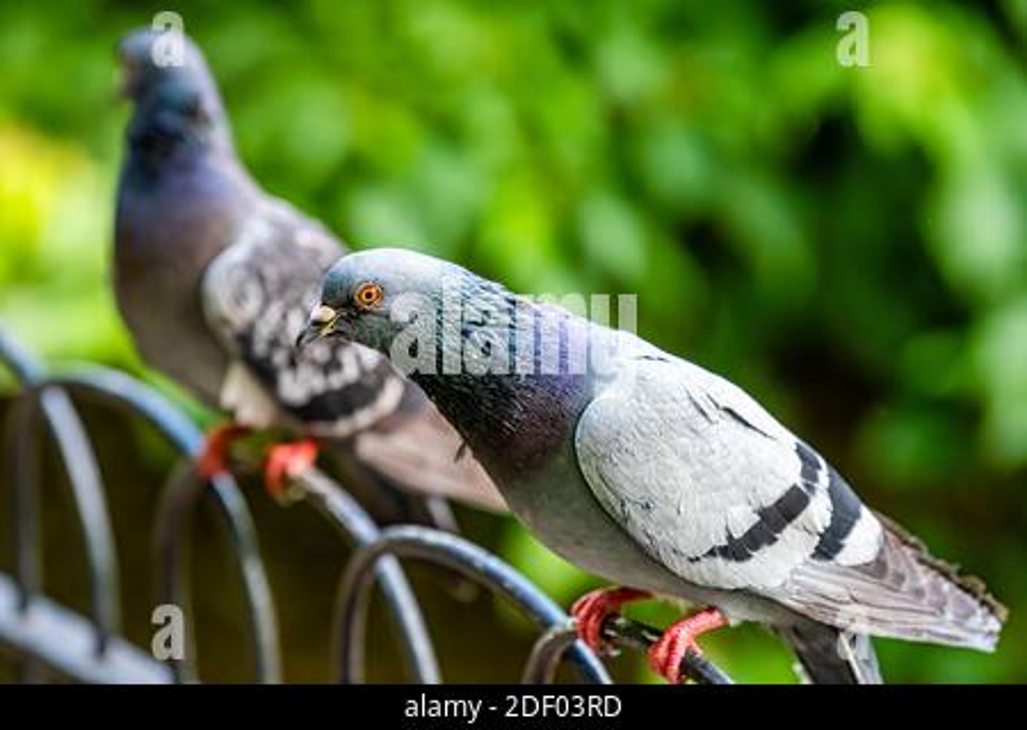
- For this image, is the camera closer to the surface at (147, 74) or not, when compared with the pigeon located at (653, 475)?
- no
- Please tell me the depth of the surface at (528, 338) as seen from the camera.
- 1.07 metres
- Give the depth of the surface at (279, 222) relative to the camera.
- 1.54 metres
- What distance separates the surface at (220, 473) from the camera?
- 1.58 metres
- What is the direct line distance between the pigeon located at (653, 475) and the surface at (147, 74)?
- 0.57 metres
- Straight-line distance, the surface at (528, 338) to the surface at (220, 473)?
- 0.54 metres
